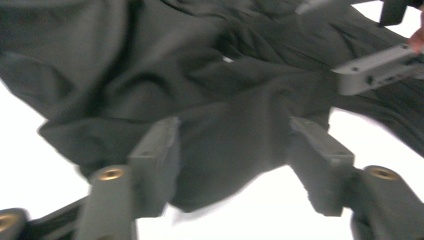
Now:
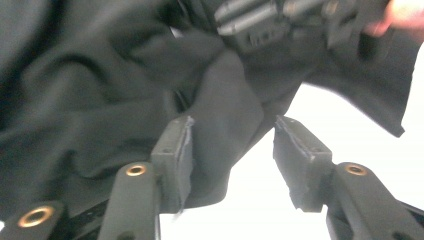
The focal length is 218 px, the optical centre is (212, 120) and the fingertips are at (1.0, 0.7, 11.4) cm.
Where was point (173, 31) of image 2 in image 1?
[226, 56]
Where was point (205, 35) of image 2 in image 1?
[253, 60]
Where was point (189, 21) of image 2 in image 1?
[238, 49]
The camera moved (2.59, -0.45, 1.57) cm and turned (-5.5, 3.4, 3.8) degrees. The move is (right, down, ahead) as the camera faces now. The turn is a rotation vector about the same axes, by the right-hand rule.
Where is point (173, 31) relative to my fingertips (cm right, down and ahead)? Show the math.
Same point in image 1: (226, 56)
Lens distortion: small
Without the rotation = (226, 56) rotated by (5.5, -3.4, -3.8) degrees = (208, 32)
Shift in x = 208 - 173 = 35 px
Pixels from centre = 208 - 212 = -4 px
Depth = (focal length * move right - pixels from centre * move ahead) / shift = (218 * 2.59 - (-4) * 1.57) / 35 = (564.62 - (-6.28)) / 35 = 570.9 / 35 = 16.3 cm
Right of the camera = (x - centre x) * depth / focal length = (173 - 212) * 16.3 / 218 = -2.9 cm
Down from the camera = (y - centre y) * depth / focal length = (31 - 120) * 16.3 / 218 = -6.7 cm
Offset = (right, down, depth) - fingertips = (-2.9, -6.7, 16.3) - (1.0, 0.7, 11.4) = (-3.9, -7.4, 4.9) cm
Between the fingers? no
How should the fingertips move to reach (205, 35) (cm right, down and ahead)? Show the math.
Same point in image 1: (253, 60)
Lens distortion: small
Without the rotation = (253, 60) rotated by (5.5, -3.4, -3.8) degrees = (236, 35)
Shift in x = 236 - 205 = 31 px
Pixels from centre = 236 - 212 = 24 px
Depth = (focal length * move right - pixels from centre * move ahead) / shift = (218 * 2.59 - 24 * 1.57) / 31 = (564.62 - 37.68) / 31 = 526.94 / 31 = 17.0 cm
Right of the camera = (x - centre x) * depth / focal length = (205 - 212) * 17.0 / 218 = -0.5 cm
Down from the camera = (y - centre y) * depth / focal length = (35 - 120) * 17.0 / 218 = -6.6 cm
Offset = (right, down, depth) - fingertips = (-0.5, -6.6, 17.0) - (1.0, 0.7, 11.4) = (-1.5, -7.3, 5.6) cm
Between the fingers? no
